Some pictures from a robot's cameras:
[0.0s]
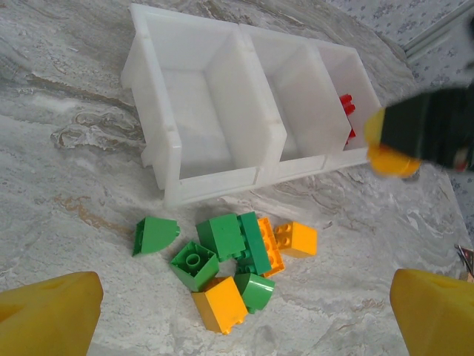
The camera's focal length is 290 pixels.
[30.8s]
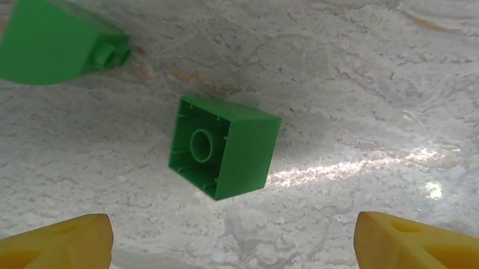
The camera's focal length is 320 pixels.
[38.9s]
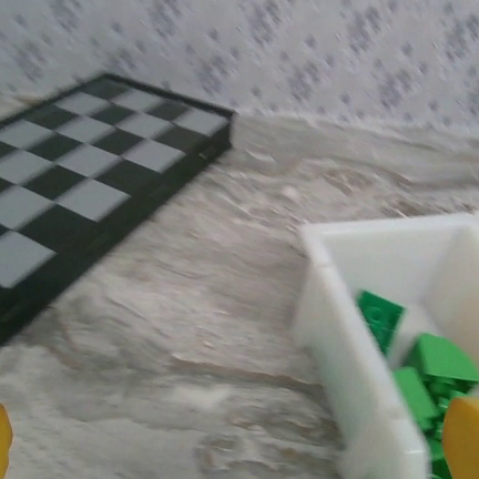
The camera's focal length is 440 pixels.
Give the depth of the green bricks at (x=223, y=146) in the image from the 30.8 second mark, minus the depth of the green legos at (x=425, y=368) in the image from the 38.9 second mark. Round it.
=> -13 cm
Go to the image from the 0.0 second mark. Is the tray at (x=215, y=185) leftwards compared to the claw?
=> yes
